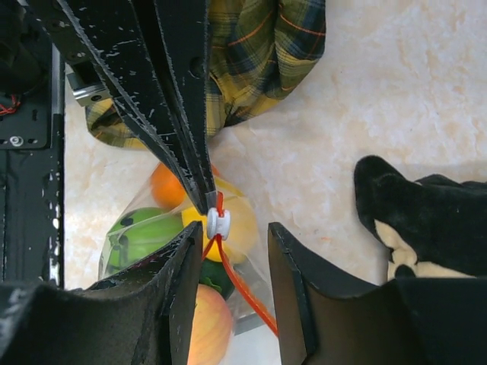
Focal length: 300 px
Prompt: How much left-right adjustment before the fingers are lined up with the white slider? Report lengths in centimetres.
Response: Left 0.8 cm

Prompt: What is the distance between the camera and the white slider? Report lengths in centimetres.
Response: 14.0 cm

